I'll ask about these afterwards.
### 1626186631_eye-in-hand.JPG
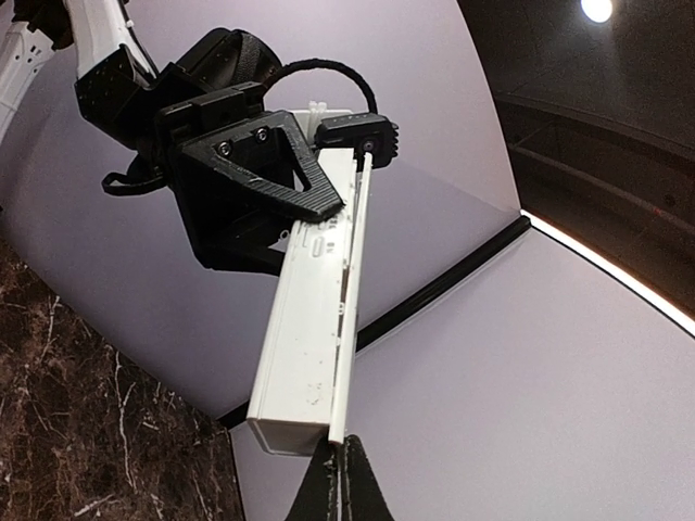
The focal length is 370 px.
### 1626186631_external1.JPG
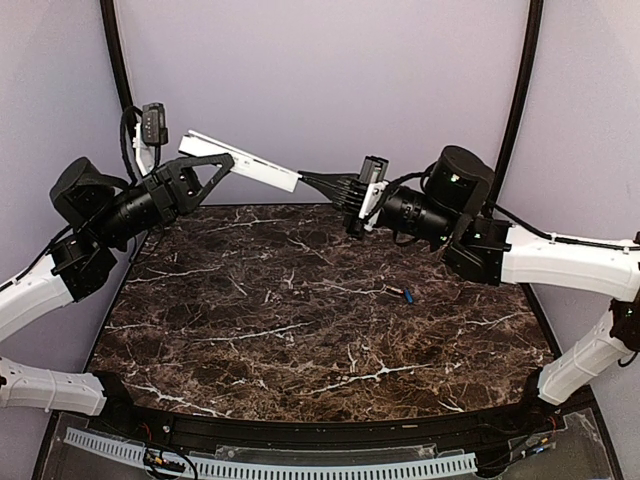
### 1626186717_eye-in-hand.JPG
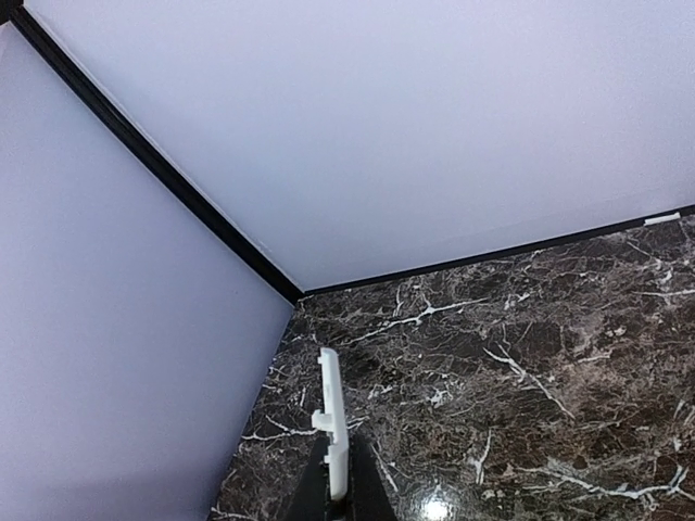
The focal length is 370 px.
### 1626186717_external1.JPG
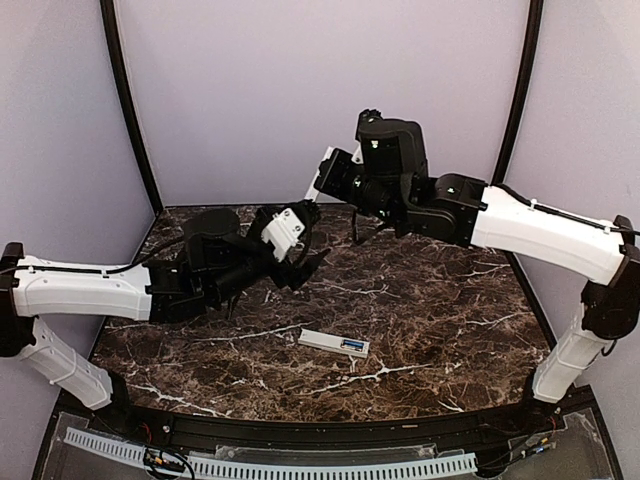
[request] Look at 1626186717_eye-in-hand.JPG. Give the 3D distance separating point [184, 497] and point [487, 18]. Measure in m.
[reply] A straight line from point [184, 497] to point [487, 18] would be 0.908 meters long.
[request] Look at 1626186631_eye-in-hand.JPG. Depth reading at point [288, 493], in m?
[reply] Seen from the camera, point [288, 493] lies at a depth of 0.667 meters.
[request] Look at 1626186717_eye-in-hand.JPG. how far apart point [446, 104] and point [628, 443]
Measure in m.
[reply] The vector from point [446, 104] to point [628, 443] has a length of 0.471 meters.
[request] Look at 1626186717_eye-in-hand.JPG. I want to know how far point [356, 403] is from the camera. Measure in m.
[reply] The camera sees point [356, 403] at a depth of 0.565 meters.
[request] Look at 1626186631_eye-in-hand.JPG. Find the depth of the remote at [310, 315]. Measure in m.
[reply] Measured from the camera, the remote at [310, 315] is 0.108 meters away.
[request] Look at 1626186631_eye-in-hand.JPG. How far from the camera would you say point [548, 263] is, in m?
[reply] The image puts point [548, 263] at a depth of 0.782 meters.
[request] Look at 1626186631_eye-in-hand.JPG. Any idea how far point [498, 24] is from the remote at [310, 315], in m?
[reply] Going straight from point [498, 24] to the remote at [310, 315] covers 3.388 meters.
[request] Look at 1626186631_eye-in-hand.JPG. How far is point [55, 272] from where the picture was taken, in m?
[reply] Looking through the camera, point [55, 272] is about 0.562 meters away.
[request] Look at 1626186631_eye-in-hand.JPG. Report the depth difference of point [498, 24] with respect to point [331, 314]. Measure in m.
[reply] Along the viewing axis, point [498, 24] lies beyond point [331, 314] by 2.372 meters.
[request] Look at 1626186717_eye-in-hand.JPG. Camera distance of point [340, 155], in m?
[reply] Point [340, 155] lies at roughly 0.575 meters from the camera.
